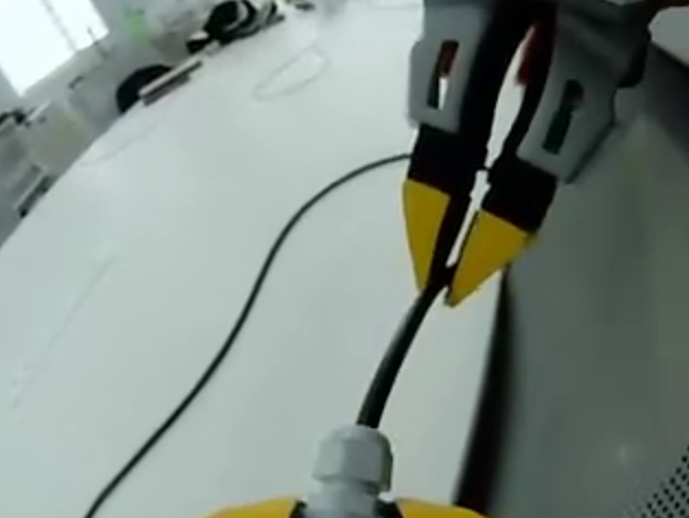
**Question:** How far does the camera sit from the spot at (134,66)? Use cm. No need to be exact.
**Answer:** 159

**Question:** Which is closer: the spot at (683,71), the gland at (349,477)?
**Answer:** gland at (349,477)

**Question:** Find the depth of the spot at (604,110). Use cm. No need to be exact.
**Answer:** 13

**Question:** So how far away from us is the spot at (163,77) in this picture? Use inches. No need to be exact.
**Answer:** 52

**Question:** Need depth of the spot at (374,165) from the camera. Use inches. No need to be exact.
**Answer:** 23

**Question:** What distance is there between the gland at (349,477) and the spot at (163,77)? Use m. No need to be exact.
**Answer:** 1.50

